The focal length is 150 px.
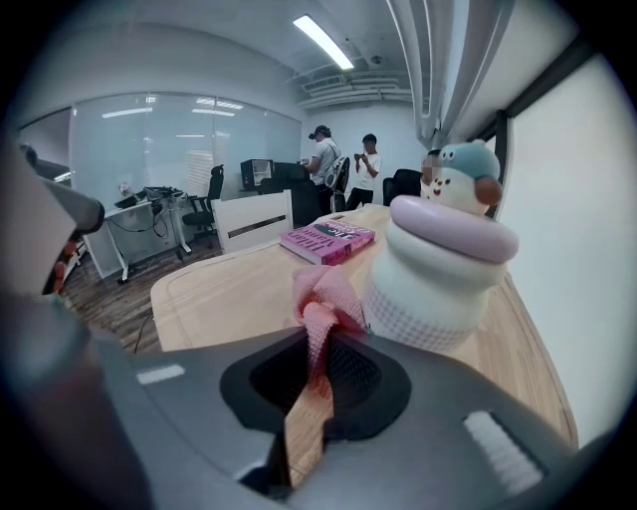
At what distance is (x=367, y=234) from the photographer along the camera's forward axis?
41.9 cm

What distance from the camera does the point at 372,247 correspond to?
410 millimetres

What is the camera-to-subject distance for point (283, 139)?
2.966 meters

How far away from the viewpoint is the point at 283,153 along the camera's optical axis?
3112 millimetres

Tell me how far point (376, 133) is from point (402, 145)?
0.601m

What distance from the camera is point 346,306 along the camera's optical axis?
10.7 centimetres

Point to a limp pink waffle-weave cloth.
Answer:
[323,295]

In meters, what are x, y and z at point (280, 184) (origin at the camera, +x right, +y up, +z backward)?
(-0.306, 0.513, -1.064)

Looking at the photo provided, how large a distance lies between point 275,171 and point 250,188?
5.372 feet

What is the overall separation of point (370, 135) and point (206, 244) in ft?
9.860

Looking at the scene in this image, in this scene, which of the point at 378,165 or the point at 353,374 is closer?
the point at 353,374

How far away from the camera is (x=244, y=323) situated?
174 mm

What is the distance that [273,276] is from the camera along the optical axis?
270mm

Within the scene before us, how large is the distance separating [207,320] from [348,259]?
0.293m

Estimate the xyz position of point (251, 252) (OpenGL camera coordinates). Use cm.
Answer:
(-17.0, -0.1, -35.0)

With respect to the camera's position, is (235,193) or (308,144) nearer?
(235,193)

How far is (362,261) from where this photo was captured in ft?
1.104

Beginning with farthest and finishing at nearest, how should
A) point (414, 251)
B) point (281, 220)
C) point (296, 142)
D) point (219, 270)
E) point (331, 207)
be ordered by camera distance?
point (296, 142) > point (331, 207) > point (281, 220) > point (219, 270) > point (414, 251)
